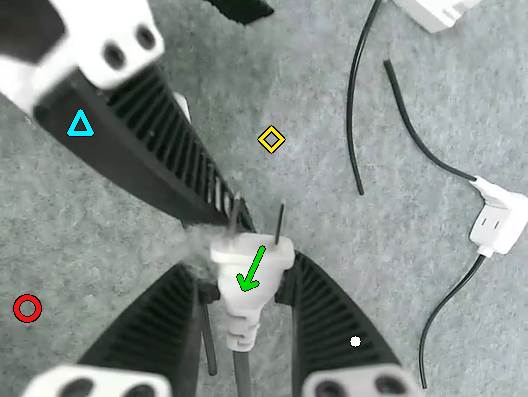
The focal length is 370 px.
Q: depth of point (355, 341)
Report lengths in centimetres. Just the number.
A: 8.7
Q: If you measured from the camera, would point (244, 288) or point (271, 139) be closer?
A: point (244, 288)
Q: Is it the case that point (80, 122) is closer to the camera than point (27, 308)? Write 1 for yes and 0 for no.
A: 1
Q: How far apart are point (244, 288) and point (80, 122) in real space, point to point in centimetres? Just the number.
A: 6.4
